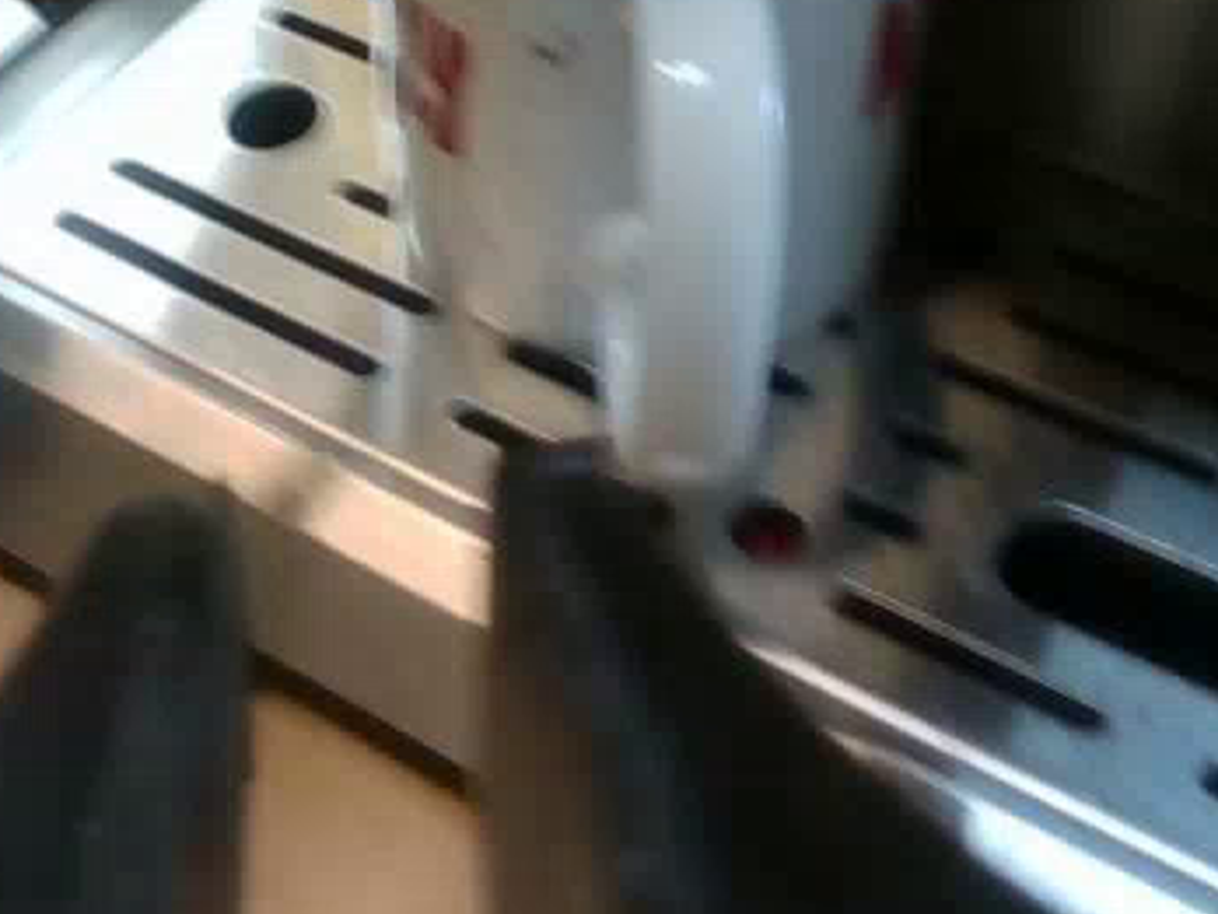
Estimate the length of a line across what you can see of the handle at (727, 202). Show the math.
Actual size ≈ 1.7 cm
Edges: (640, 195), (787, 208)
Size in the image = √((787 − 640)² + (208 − 195)²) = 148 px
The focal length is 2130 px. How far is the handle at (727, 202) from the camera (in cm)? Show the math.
Depth = focal length × actual size / size in the image = 2130 × 1.7 / 148 = 24.5 cm
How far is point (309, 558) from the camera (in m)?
0.317
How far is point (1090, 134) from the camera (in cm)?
35.3
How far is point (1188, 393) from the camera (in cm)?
31.9
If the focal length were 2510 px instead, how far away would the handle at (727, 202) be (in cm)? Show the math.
Depth = focal length × actual size / size in the image = 2510 × 1.7 / 148 = 28.8 cm
